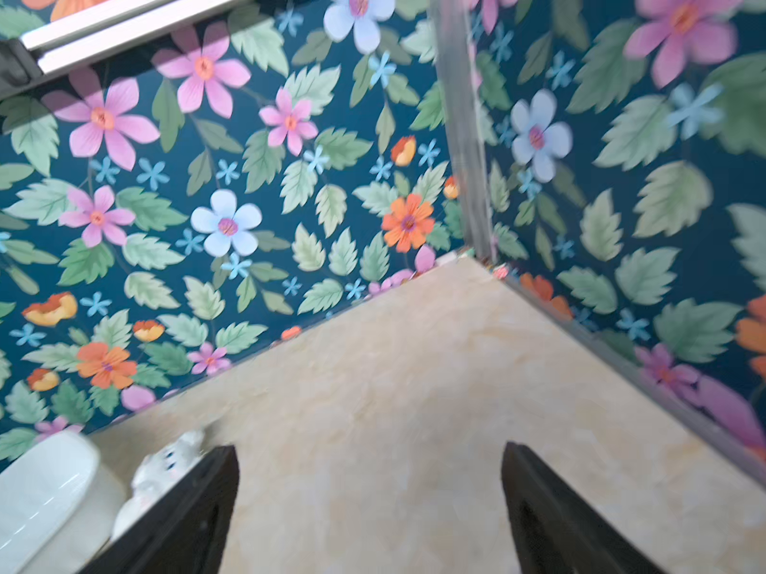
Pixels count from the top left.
[request] Could you work out how far sideways the hand needs to shift to line up with the small white plush toy?
[a] right by 8.0 inches
[b] left by 8.0 inches
[reply] [b] left by 8.0 inches
[request] In the direction the gripper is pointing, how far off is the small white plush toy?
[a] 0.8 inches
[b] 6.2 inches
[c] 1.6 inches
[d] 3.1 inches
[reply] [b] 6.2 inches
